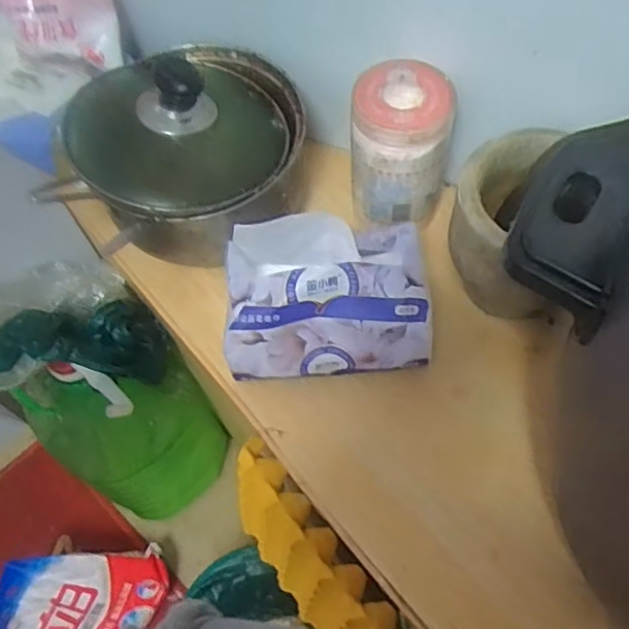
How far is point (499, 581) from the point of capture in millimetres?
420

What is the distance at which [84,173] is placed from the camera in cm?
48.2

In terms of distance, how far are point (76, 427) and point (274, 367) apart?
585 mm

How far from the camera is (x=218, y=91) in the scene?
0.52 m

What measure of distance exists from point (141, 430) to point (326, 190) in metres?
0.57

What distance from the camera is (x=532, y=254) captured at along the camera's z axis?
0.31m

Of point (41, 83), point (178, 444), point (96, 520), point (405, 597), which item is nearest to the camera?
point (405, 597)

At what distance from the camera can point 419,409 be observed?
47.4 cm

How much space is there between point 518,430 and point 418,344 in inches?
3.70

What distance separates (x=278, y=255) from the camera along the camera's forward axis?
48.8cm

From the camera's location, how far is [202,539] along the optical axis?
125.5 centimetres

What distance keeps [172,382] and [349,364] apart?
22.84 inches

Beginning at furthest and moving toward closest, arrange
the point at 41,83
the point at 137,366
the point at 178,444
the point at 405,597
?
the point at 178,444 → the point at 137,366 → the point at 41,83 → the point at 405,597

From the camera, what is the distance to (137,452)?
3.322ft

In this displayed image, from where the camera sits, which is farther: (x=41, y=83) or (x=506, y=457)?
(x=41, y=83)

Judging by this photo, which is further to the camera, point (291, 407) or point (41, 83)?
point (41, 83)

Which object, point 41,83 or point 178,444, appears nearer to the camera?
point 41,83

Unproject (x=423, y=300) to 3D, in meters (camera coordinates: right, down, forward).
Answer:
(0.074, -0.009, 0.448)

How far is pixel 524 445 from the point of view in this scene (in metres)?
0.46

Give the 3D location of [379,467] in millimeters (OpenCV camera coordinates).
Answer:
(45, 105, 455)

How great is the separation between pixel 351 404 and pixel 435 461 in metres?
0.07

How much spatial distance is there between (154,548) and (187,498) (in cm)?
10.6

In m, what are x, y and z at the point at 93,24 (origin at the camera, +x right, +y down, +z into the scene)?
(-0.188, -0.247, 0.561)
